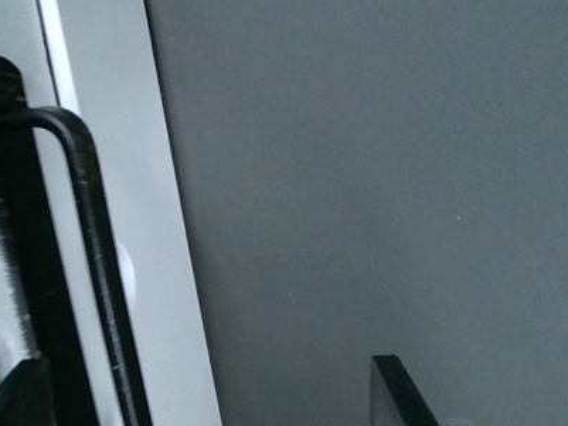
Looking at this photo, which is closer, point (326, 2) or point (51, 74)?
point (51, 74)

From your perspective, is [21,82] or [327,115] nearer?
[21,82]

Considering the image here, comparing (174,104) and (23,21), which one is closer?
(23,21)

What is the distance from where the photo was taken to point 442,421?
37.4cm

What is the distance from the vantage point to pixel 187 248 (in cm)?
35.9

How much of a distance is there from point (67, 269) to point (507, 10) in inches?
10.41

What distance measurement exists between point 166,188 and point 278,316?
0.116 meters

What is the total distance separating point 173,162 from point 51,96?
0.129 meters

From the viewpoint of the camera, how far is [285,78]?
331 millimetres

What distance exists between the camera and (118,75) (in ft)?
0.916

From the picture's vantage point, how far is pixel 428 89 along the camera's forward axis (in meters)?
0.321

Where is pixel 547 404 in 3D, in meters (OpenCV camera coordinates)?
(0.164, 0.119, 0.360)

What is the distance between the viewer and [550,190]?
326 mm

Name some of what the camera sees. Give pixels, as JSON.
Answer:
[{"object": "black bar handle", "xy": [81, 280]}]

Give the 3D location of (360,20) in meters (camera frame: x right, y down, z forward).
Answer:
(0.044, -0.112, 0.316)

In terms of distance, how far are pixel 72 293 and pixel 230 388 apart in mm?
196

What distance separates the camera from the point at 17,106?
20.1cm

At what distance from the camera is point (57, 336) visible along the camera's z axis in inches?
8.49
